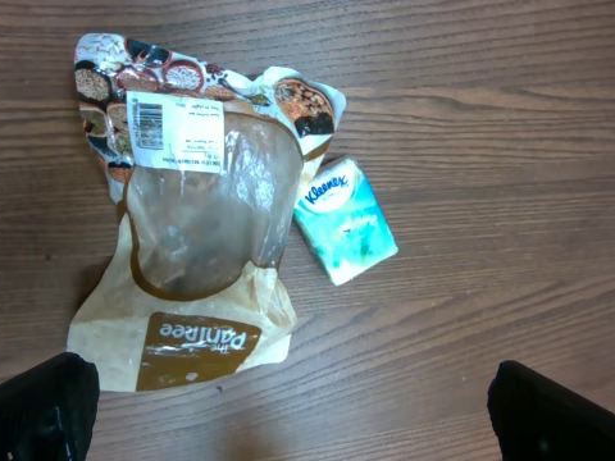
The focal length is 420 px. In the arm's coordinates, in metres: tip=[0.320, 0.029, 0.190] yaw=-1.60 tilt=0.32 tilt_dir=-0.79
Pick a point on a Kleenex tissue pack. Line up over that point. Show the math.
Kleenex tissue pack: pixel (337, 213)
Where the gripper would land: (229, 230)
Offset right in the picture: about 0.072 m
Offset up in the picture: about 0.006 m
Picture right, in the arm's axes = (cos(yaw), sin(yaw)) = (cos(-1.60), sin(-1.60)) = (-0.029, -1.000)
Picture up, in the arm's axes = (-sin(yaw), cos(yaw)) = (1.000, -0.029)
Move = offset right * picture right + offset up * picture up = 0.072 * (-0.029, -1.000) + 0.006 * (1.000, -0.029) = (0.004, -0.072) m
Target = tip + move = (0.320, 0.029) + (0.004, -0.072) = (0.324, -0.043) m
Distance to move = sqrt(0.004^2 + (-0.072)^2) = 0.072 m
Lined up before moving (within 0.02 m)? 0.072 >= 0.02, so no
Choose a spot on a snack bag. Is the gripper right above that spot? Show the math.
Snack bag: pixel (209, 138)
Where the gripper would land: (229, 230)
Offset right in the picture: about -0.011 m
Offset up in the picture: about 0.053 m
Picture right, in the arm's axes = (cos(yaw), sin(yaw)) = (cos(-1.60), sin(-1.60)) = (-0.029, -1.000)
Picture up, in the arm's axes = (-sin(yaw), cos(yaw)) = (1.000, -0.029)
Move = offset right * picture right + offset up * picture up = -0.011 * (-0.029, -1.000) + 0.053 * (1.000, -0.029) = (0.053, 0.009) m
Target = tip + move = (0.320, 0.029) + (0.053, 0.009) = (0.373, 0.038) m
Distance to move = sqrt(0.053^2 + 0.009^2) = 0.054 m
Lined up (within 0.02 m)? 0.054 >= 0.02, so no
